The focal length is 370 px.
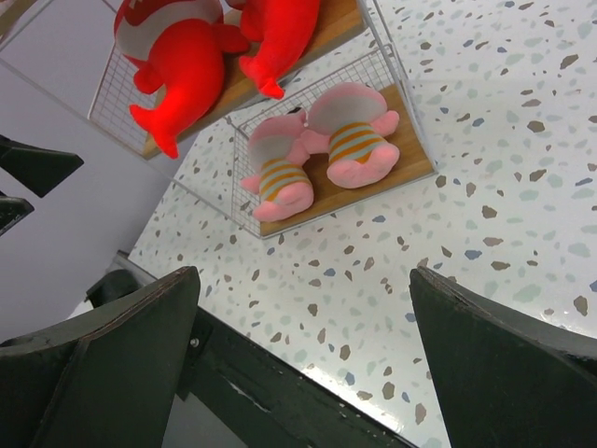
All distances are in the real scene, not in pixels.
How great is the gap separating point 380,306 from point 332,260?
101 mm

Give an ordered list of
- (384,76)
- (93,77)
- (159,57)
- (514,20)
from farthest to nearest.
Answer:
(93,77), (384,76), (514,20), (159,57)

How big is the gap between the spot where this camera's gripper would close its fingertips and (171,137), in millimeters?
271

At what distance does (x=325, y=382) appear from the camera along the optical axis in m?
0.462

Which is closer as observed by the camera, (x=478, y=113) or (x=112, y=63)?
(x=112, y=63)

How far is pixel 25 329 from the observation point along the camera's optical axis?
73.3 centimetres

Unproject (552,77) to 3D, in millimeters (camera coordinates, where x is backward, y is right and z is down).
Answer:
(-470, 320, -197)

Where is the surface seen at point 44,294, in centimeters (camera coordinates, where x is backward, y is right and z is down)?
(-74.2, -53.6, 13.3)

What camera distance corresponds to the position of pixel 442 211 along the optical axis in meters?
0.476

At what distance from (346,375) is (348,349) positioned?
0.031 metres

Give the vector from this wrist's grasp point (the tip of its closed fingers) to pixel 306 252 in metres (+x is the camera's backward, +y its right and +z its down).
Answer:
(-0.414, 0.002, 0.017)

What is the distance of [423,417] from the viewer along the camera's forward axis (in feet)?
1.277

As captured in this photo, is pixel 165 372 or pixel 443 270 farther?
pixel 443 270

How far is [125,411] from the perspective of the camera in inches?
3.56

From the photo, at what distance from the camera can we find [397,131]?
550 mm

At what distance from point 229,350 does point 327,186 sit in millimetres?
294

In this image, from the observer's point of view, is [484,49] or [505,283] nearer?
[505,283]

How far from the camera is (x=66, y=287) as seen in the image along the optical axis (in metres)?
0.772

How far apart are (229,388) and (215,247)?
0.253m

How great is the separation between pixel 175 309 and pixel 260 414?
42.2 centimetres

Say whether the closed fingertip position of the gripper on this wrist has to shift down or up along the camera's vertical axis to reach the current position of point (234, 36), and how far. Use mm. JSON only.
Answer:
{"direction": "up", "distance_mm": 223}

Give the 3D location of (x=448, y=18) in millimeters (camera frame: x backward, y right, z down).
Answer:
(-610, 239, -355)

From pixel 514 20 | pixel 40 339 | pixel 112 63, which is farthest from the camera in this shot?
pixel 514 20

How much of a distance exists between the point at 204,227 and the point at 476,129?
503 millimetres

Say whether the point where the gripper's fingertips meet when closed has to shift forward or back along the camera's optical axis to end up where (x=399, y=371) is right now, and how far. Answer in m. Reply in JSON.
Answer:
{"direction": "forward", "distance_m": 0.272}

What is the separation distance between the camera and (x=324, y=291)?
0.519 m

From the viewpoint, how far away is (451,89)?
547 mm
